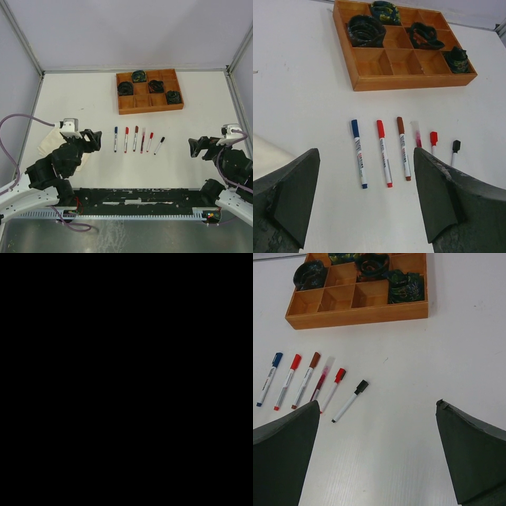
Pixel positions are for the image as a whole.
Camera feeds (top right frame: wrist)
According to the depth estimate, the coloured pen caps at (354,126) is 16 inches from the camera.
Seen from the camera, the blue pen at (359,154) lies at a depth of 15 inches.
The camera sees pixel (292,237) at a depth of 4 inches.
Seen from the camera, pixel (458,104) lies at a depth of 22 inches.
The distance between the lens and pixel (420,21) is 25 inches.
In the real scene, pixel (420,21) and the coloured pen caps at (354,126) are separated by 17 inches, point to point.
